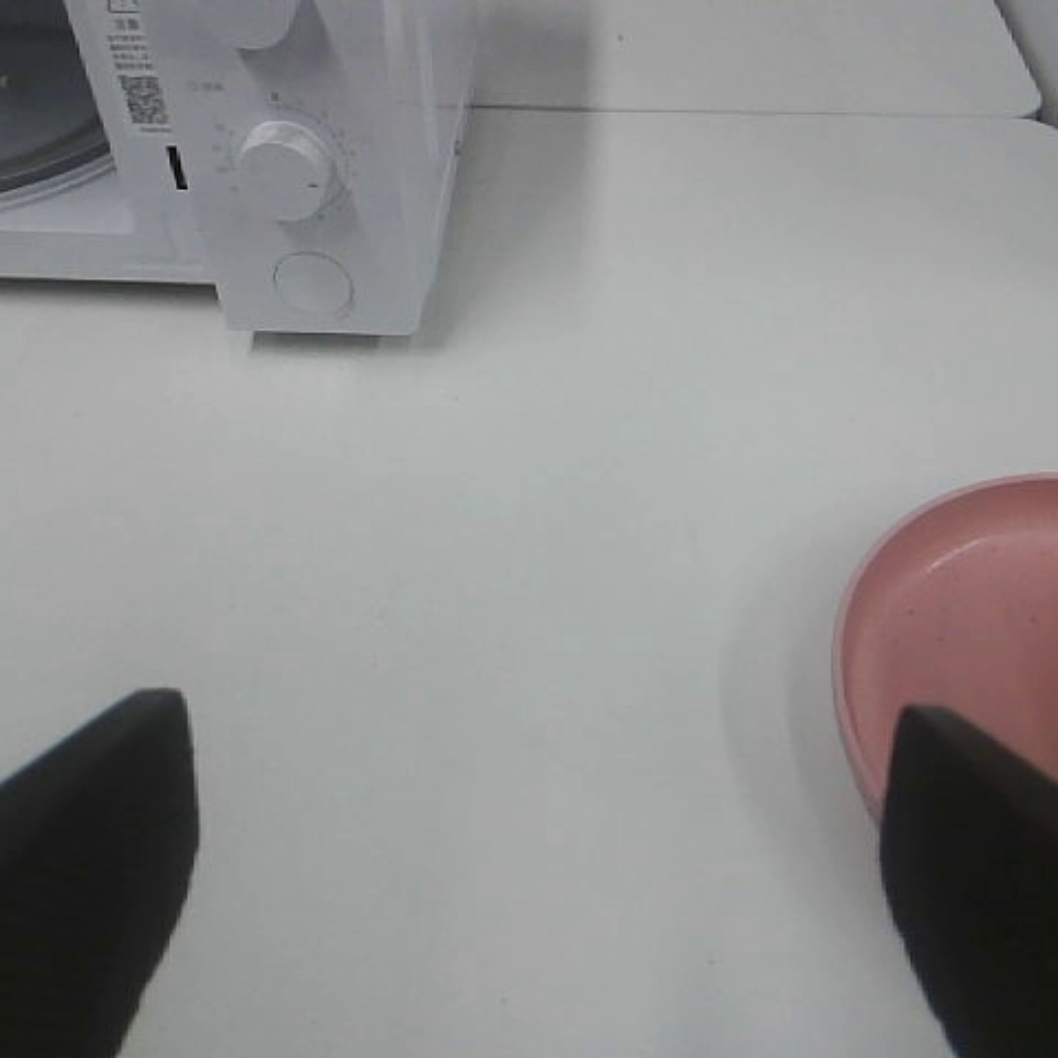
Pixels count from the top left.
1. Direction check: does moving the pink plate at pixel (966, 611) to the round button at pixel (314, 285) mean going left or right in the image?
left
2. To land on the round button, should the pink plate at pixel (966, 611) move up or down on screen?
up
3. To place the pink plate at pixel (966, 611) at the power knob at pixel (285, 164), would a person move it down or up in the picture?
up
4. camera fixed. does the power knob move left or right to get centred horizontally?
right
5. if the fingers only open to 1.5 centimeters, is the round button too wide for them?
yes
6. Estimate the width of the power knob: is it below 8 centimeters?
yes
